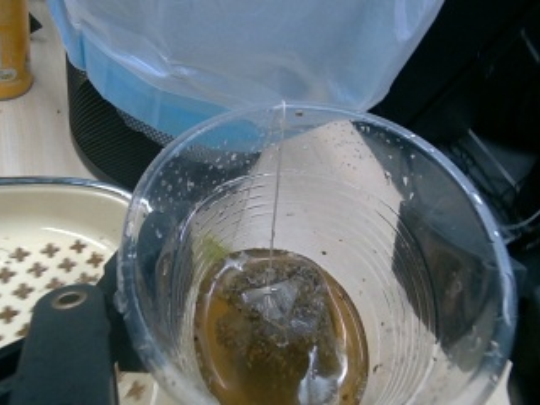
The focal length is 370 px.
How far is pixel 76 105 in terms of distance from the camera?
0.999 feet

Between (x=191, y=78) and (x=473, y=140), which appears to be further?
(x=473, y=140)

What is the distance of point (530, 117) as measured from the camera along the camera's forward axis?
1925 millimetres

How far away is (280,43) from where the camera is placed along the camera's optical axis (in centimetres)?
17.1

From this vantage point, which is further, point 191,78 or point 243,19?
point 191,78

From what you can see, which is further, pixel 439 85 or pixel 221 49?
pixel 439 85

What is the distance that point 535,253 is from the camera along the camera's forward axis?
3.490ft

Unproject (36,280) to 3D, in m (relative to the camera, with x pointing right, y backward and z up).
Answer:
(-0.107, -0.164, -0.036)

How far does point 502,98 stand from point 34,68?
2.058 metres

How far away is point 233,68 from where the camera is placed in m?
0.182

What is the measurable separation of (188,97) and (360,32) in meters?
0.093

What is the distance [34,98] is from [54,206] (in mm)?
237

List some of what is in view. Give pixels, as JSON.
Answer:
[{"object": "clear plastic cup", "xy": [318, 262]}]

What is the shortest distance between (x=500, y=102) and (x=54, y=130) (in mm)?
2106

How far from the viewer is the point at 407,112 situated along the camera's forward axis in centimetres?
170.3

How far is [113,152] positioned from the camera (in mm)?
323

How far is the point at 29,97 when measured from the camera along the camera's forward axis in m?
0.345

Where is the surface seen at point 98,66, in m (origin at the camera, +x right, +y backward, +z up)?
(-0.097, -0.203, 0.077)
